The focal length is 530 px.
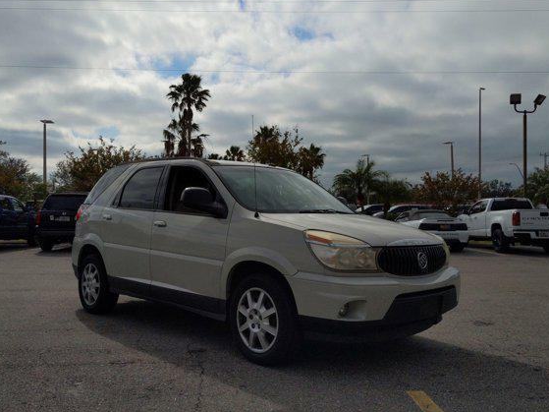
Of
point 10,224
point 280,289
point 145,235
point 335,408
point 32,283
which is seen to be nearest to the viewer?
point 335,408

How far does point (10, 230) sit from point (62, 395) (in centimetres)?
1498

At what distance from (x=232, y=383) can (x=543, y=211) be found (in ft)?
48.6

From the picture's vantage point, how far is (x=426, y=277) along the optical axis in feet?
14.8

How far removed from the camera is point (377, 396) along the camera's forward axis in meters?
3.83

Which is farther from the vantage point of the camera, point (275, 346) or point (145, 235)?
point (145, 235)

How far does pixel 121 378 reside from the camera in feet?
13.8

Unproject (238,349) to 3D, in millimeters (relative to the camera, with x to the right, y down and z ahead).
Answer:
(-326, 1289, 4799)

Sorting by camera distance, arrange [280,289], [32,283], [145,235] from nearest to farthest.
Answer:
[280,289], [145,235], [32,283]

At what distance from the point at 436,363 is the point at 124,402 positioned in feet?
8.67

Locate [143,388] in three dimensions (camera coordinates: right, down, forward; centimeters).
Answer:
(-97, 136, 398)

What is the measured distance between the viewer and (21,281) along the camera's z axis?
945 cm

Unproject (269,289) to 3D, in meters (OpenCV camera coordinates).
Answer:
(-0.04, 0.68, 4.38)

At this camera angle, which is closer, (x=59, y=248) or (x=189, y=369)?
(x=189, y=369)

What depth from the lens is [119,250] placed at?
607cm

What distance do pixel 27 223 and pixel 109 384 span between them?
617 inches

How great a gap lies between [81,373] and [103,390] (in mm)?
499

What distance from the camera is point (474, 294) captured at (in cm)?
855

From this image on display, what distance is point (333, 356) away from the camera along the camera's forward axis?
483 cm

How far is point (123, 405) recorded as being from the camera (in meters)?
3.66

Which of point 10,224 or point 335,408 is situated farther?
point 10,224

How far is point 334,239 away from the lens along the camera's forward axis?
4.16 meters

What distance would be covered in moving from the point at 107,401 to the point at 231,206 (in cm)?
195
